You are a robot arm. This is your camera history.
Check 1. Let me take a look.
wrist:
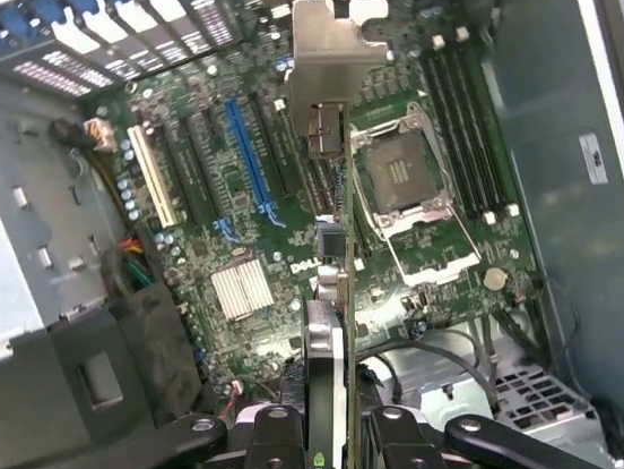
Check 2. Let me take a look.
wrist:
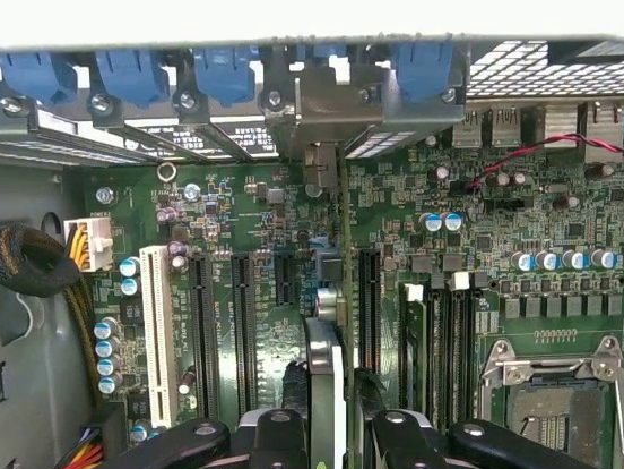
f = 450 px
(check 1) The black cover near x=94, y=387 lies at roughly 26 centimetres from the camera.
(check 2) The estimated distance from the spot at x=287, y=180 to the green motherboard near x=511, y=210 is 11 centimetres.
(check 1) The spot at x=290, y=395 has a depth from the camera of 13 centimetres.
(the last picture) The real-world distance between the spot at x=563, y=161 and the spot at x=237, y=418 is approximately 20 centimetres.
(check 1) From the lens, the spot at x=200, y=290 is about 39 centimetres away.
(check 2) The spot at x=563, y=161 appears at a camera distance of 21 centimetres.
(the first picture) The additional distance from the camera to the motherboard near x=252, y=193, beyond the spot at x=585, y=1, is 15 centimetres.
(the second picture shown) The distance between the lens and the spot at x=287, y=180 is 21 centimetres.
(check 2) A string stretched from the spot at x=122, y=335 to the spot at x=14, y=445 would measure 6 centimetres.
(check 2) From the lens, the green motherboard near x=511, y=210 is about 21 centimetres away.
